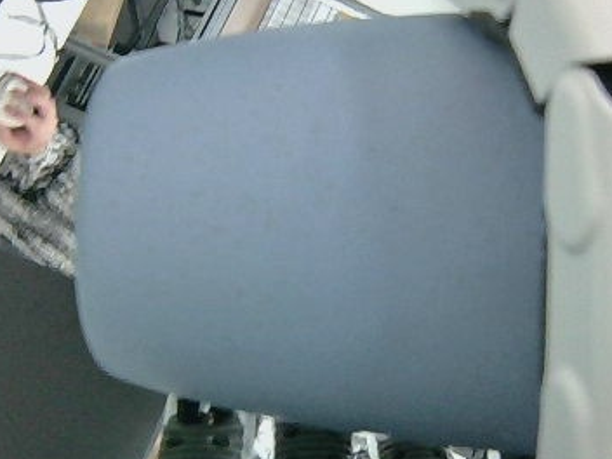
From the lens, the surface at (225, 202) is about eleven centimetres away.
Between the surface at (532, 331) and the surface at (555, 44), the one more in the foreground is the surface at (555, 44).
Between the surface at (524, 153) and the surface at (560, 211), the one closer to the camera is the surface at (560, 211).
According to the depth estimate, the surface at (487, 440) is twelve centimetres from the camera.
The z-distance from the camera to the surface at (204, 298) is eleven centimetres.
